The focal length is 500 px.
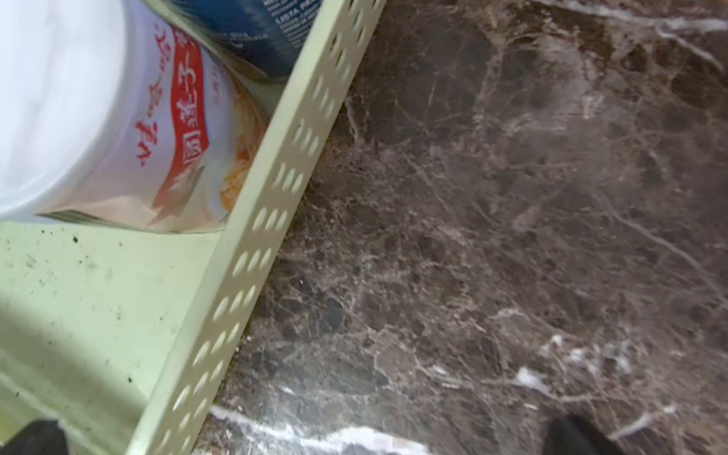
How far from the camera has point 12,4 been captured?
9.0cm

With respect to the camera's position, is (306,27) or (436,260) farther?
(436,260)

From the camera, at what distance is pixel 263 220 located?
15.3 cm

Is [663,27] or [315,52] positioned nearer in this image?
[315,52]

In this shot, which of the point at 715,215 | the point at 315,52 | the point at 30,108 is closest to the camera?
the point at 30,108

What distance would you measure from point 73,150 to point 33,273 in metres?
0.173

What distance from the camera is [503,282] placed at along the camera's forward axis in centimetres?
20.6

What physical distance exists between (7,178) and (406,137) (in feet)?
0.495

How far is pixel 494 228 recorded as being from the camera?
20.7cm

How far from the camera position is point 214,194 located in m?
0.159

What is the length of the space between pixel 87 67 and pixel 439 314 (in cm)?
15.7

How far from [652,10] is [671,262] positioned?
0.089 m

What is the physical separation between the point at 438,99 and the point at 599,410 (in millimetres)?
123

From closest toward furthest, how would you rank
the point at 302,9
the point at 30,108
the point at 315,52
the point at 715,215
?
the point at 30,108 → the point at 315,52 → the point at 302,9 → the point at 715,215

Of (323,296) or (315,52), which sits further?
(323,296)

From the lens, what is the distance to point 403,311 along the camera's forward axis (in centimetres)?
21.0

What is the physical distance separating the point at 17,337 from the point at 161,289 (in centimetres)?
7.9

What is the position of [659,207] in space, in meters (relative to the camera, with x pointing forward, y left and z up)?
(0.201, -0.107, 0.008)

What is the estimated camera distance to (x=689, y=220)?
7.89 inches

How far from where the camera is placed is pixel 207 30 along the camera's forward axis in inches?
6.28

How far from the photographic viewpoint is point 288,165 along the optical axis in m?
0.152

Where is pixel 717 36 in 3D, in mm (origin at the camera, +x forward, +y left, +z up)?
(199, -130, 68)

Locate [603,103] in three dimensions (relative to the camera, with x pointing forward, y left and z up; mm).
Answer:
(203, -91, 46)
